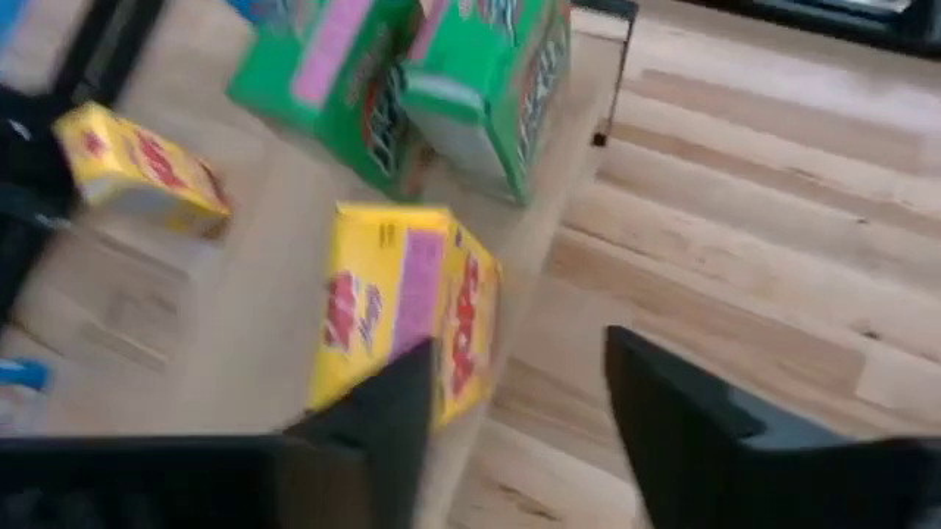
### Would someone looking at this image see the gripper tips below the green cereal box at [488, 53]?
Yes.

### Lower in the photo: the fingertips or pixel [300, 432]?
In the photo, pixel [300, 432] appears lower than the fingertips.

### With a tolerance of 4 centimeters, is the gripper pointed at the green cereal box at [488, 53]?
no

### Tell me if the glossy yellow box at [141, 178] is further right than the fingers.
no

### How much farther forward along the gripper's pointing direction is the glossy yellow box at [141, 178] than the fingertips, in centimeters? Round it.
Around 28 centimeters to go.

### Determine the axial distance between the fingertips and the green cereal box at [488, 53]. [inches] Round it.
Still 3 inches.

